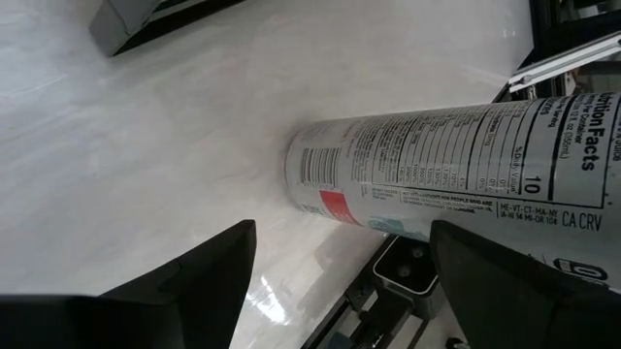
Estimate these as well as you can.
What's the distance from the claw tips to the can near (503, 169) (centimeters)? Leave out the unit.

5.5

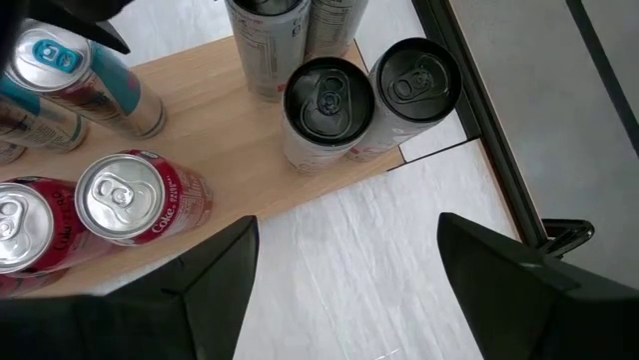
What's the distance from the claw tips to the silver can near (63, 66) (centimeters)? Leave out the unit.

21.1

